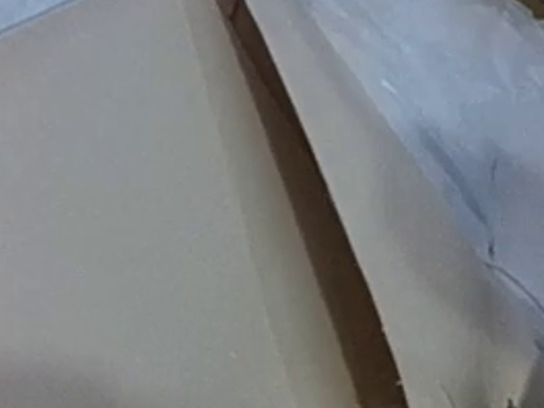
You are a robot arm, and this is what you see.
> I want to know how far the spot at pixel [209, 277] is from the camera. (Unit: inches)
4.2 inches, roughly.
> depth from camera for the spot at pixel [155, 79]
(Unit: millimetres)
About 114 millimetres.
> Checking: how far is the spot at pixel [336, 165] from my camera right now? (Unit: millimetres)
It's roughly 124 millimetres from the lens.
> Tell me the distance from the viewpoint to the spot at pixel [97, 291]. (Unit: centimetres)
About 9.7 centimetres.
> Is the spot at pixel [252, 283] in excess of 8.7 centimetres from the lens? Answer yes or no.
yes
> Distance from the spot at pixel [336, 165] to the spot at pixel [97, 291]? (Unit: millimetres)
Best guess: 48 millimetres.
